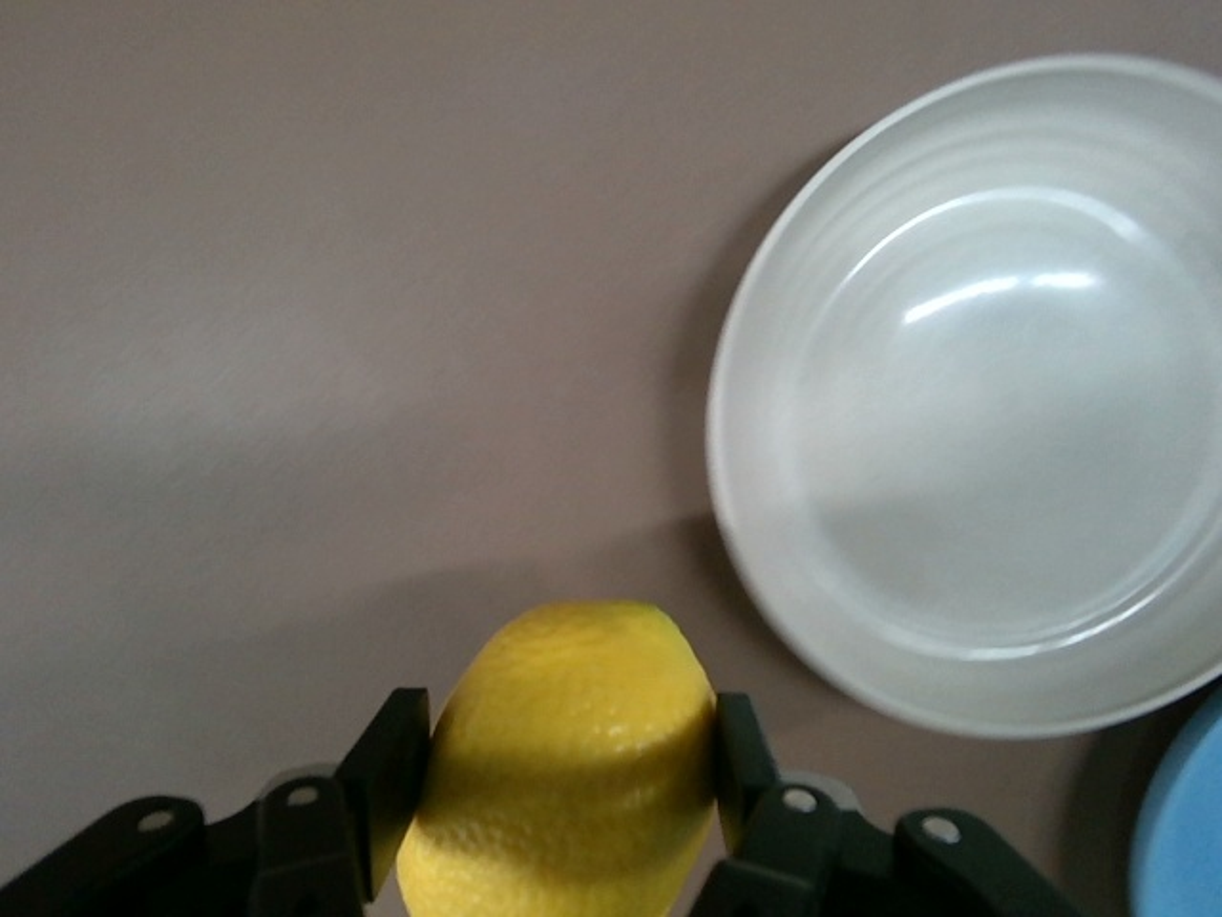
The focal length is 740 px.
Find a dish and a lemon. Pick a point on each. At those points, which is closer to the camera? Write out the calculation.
Dish: at (965, 396), depth ≈ 23.2 cm
Lemon: at (566, 803), depth ≈ 13.2 cm
Comparison: 13.2 < 23.2
Closer to the camera: lemon
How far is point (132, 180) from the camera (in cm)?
22.8
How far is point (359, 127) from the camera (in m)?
0.225
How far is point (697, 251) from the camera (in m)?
0.232
